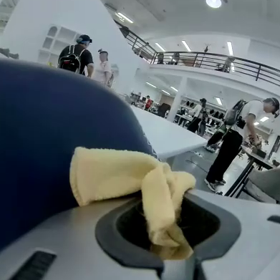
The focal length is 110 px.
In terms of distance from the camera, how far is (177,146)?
0.222 m

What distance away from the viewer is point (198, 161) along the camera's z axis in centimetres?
215.6

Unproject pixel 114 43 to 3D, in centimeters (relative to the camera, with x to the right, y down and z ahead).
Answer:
(-91.6, -282.2, 258.2)

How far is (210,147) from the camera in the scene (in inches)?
123.20

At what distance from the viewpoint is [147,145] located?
11.9 centimetres

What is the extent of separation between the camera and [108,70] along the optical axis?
7.012 ft

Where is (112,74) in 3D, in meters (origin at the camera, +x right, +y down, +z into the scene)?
(-0.685, -1.456, 2.252)

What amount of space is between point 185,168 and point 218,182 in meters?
0.661

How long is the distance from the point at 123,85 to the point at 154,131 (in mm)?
3818

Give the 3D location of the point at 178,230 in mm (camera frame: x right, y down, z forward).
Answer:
(30, 82, 76)

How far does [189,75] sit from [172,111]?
182.1 centimetres

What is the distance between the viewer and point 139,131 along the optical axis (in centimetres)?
11.4

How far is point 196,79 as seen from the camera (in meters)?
3.719

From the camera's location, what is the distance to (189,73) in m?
3.909

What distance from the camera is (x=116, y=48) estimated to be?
2718 mm

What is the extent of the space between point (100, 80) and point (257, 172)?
3.003 m
